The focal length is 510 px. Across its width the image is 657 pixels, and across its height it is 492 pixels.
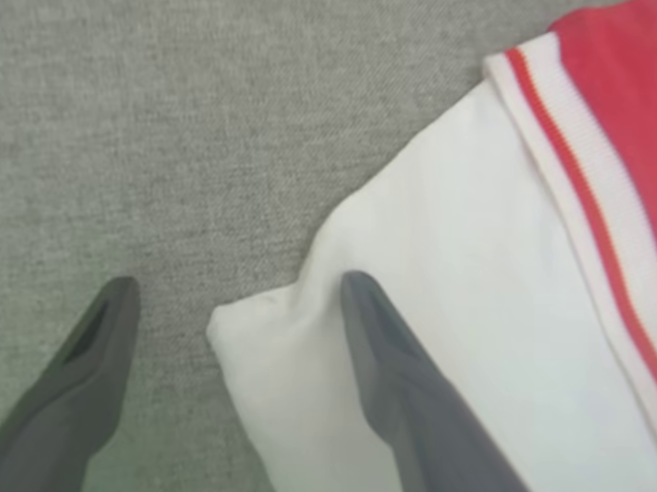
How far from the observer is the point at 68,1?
116 millimetres

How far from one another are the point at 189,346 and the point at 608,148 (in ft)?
0.368

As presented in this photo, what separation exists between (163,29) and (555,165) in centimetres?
10.2

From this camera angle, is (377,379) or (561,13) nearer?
(377,379)

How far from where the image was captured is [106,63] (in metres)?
0.115

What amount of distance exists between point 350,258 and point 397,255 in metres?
0.012

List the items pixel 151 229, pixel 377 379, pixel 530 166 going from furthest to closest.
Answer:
pixel 530 166 → pixel 151 229 → pixel 377 379

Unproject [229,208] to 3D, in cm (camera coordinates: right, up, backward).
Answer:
(-2.3, 0.9, -11.5)

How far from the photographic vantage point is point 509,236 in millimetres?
127

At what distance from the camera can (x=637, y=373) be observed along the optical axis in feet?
0.406

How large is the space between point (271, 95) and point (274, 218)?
0.031 metres

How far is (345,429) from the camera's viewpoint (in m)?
0.111

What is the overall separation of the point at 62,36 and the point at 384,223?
0.292ft

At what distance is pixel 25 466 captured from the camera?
59mm

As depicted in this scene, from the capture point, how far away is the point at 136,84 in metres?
0.116

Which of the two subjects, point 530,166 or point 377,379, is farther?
point 530,166

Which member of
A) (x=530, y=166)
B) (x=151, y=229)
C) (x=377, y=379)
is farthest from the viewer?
(x=530, y=166)

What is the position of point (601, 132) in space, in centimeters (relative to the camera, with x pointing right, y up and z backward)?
(6.7, 2.8, -13.3)

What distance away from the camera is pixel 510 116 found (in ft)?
0.436

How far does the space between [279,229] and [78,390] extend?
5.9 cm

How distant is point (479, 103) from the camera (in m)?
0.132

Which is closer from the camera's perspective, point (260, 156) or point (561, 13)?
point (260, 156)

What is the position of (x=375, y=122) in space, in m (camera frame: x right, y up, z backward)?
(0.011, 0.031, -0.127)
